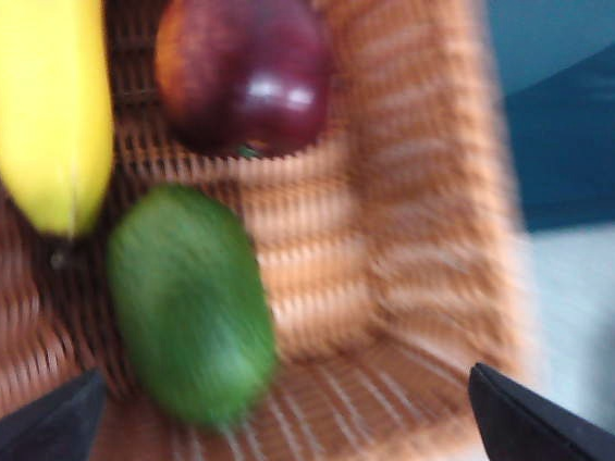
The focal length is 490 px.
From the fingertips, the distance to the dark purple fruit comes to 93 millimeters.
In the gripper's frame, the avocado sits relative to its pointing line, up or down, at 3 millimeters up.
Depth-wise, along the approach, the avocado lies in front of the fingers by 36 millimeters.
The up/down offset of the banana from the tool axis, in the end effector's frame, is 61 millimeters up.
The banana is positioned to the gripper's left.
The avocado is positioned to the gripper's left.
